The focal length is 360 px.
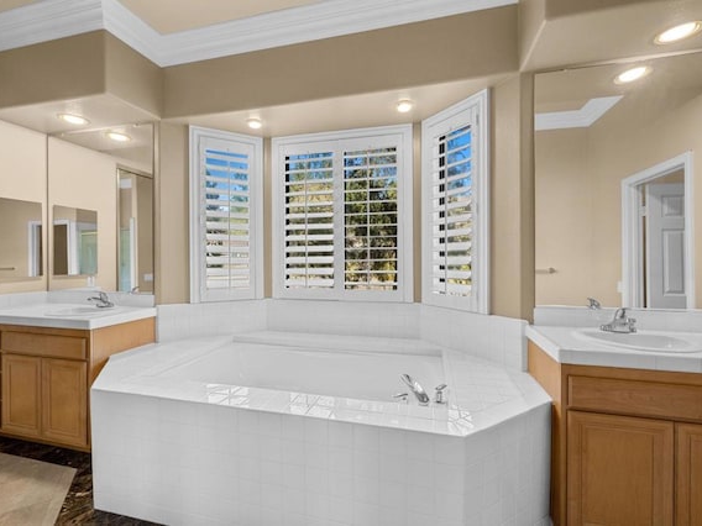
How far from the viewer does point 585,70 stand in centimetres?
200

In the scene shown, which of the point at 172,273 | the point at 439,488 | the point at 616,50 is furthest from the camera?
the point at 172,273

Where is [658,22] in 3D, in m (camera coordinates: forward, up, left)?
(1.67, 1.09, -1.40)

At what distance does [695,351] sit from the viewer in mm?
1509

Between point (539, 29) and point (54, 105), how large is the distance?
9.87ft

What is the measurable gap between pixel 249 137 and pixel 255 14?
0.91 metres

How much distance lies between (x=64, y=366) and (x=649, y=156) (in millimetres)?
3638

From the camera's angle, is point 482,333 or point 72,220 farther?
point 72,220

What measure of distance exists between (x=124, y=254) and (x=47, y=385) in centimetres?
102

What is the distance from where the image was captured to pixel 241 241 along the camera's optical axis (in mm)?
3001

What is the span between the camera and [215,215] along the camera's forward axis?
9.55 ft

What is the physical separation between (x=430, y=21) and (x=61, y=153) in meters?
3.08

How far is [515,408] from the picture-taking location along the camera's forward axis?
5.21 ft

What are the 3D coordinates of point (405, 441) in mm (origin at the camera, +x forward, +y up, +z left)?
(1412, -690, -212)

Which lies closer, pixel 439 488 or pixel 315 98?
pixel 439 488

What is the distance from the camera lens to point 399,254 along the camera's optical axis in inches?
111

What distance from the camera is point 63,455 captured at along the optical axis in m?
2.36

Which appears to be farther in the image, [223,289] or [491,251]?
[223,289]

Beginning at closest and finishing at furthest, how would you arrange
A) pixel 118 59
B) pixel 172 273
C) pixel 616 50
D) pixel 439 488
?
pixel 439 488
pixel 616 50
pixel 118 59
pixel 172 273

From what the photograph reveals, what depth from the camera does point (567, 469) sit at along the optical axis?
1.57m

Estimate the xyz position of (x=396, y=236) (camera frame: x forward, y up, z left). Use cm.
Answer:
(281, 20, -35)

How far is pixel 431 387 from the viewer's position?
2.20 meters

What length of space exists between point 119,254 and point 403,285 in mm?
2258
